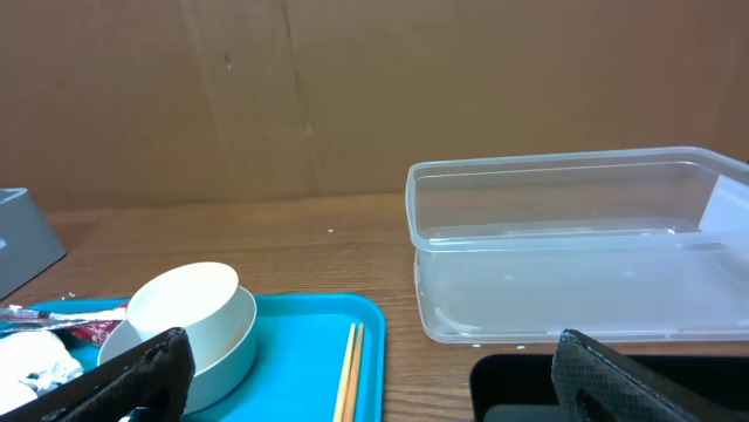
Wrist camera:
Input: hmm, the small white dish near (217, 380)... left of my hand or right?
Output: left
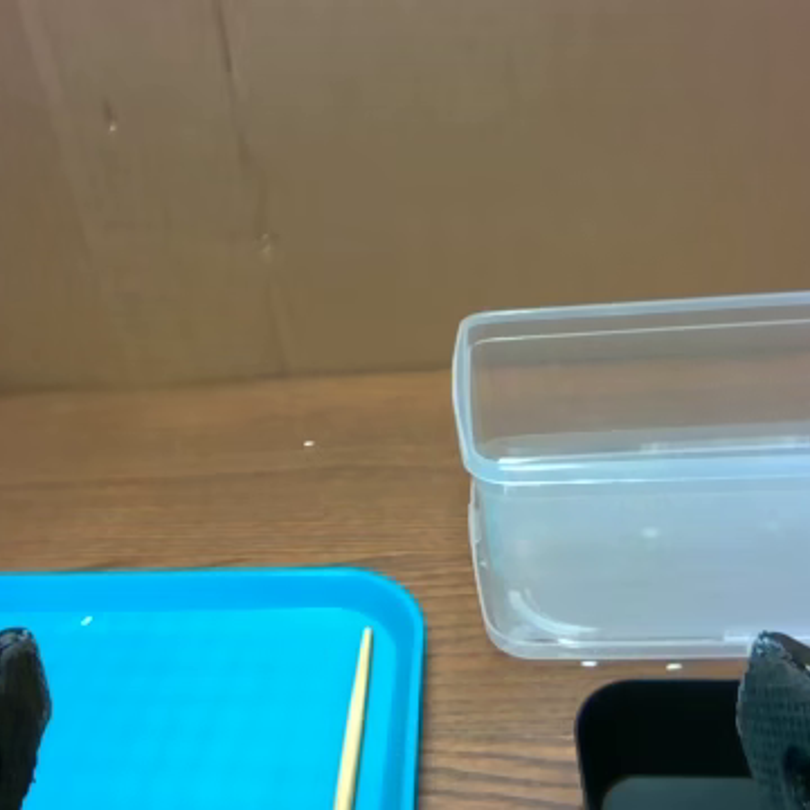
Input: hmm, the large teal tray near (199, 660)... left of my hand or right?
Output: left
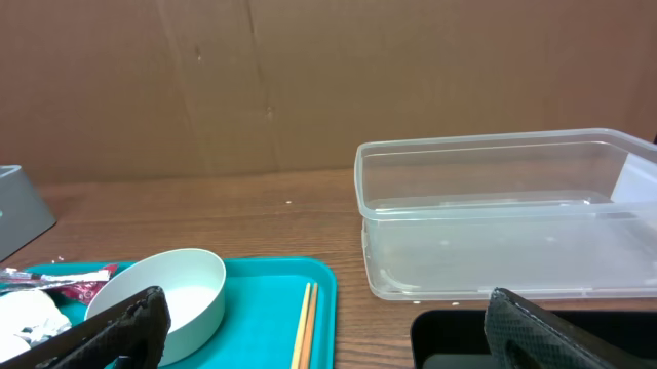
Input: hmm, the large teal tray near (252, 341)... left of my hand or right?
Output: left
